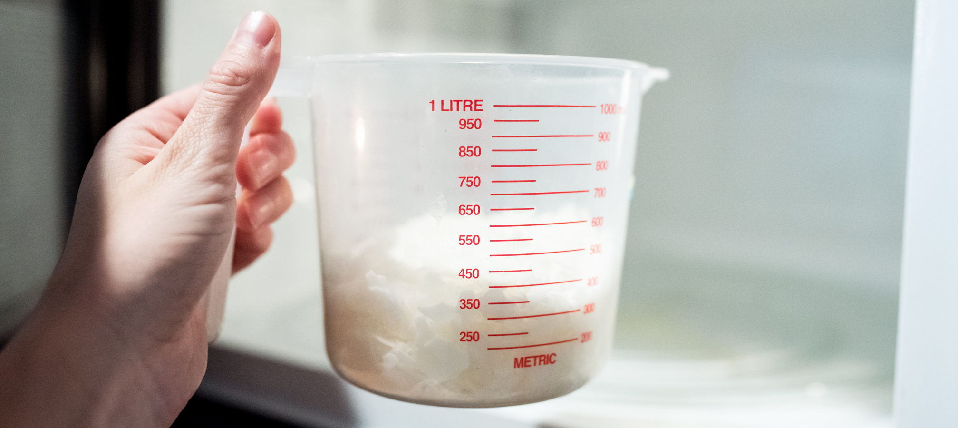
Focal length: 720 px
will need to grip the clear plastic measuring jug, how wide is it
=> 5.0 in.
